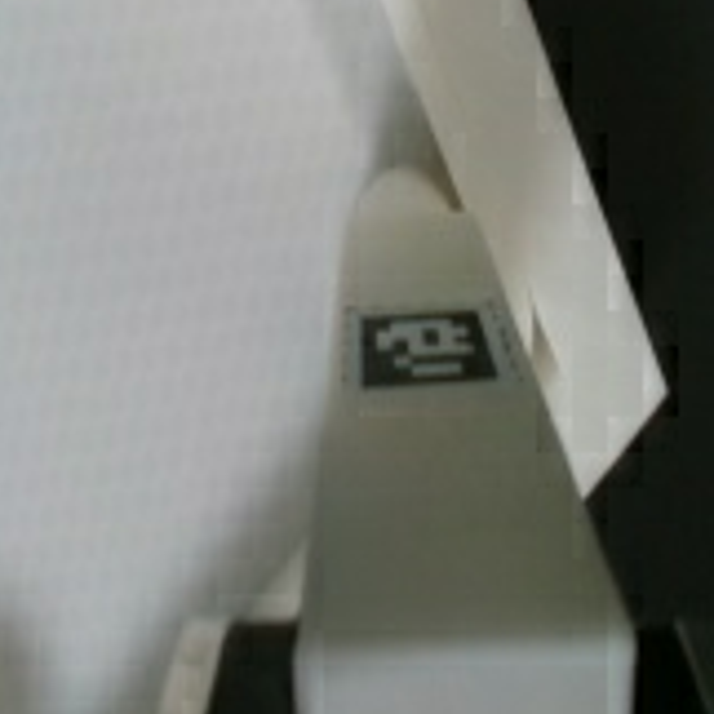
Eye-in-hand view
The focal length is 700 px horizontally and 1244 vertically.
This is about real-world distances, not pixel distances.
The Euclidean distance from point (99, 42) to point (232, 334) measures 2 in.
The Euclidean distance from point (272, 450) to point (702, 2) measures 5 in.
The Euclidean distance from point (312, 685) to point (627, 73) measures 6 in.
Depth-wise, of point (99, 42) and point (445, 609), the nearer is point (445, 609).
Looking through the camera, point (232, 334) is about 8 in away.
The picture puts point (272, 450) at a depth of 8 in.
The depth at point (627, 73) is 7 in.
